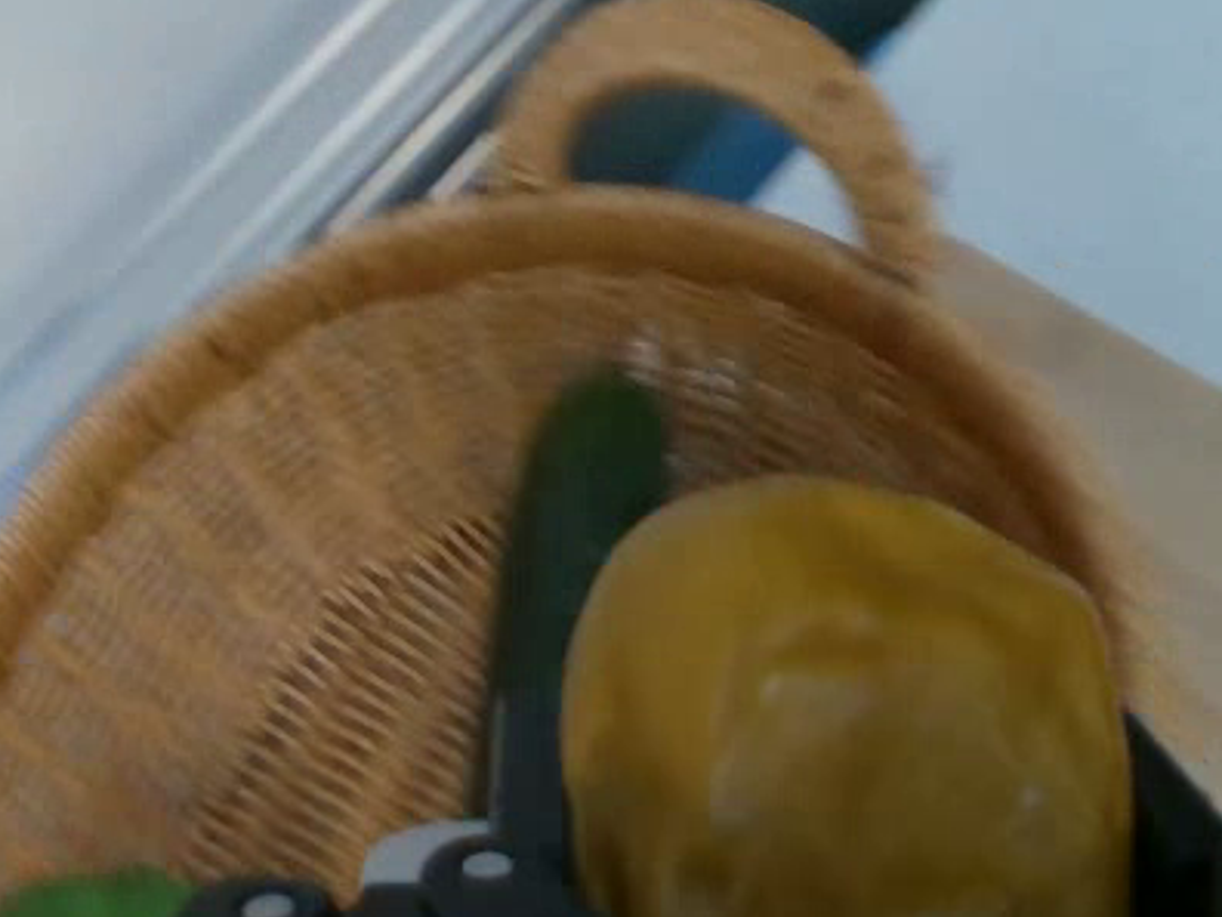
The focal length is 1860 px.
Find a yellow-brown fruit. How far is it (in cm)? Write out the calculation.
Pixel: (853, 776)
Edges: (566, 776), (1127, 776)
Size in pixels = 1127 - 566 = 561 px
Physical size ~ 4.6 cm
Distance = focal length * physical size / size in pixels = 1860 * 4.6 / 561 = 15.3 cm
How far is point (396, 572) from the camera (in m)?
0.518
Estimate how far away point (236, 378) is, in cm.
49.7
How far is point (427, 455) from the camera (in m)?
0.516
